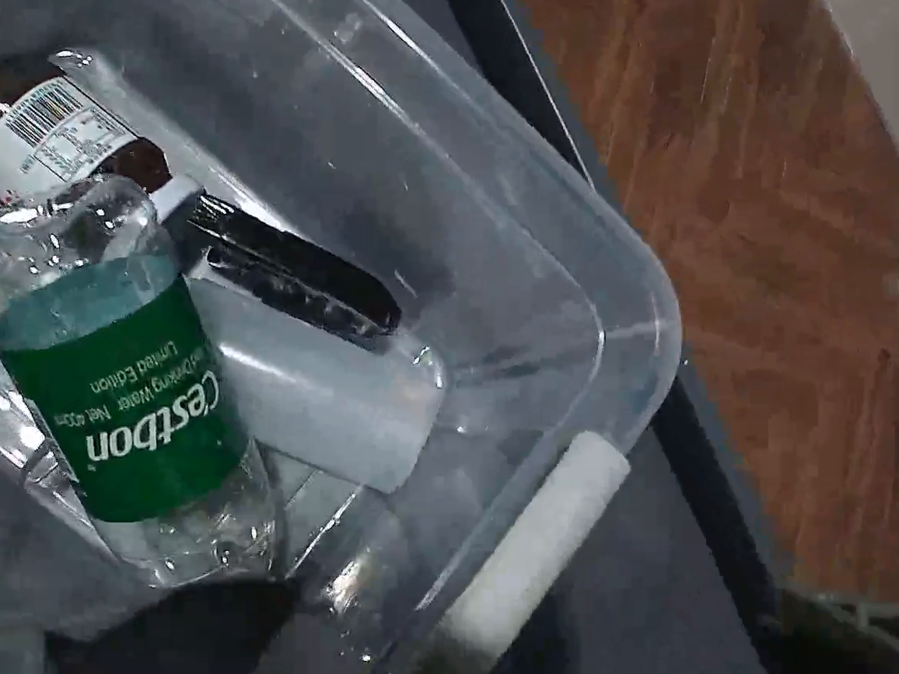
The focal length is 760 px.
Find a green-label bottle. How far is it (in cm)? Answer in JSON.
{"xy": [85, 305], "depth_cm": 20.7}
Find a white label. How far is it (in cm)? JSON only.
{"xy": [51, 138], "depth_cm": 25.6}
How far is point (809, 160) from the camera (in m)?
1.475
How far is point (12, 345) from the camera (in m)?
0.205
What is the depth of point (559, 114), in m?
0.332
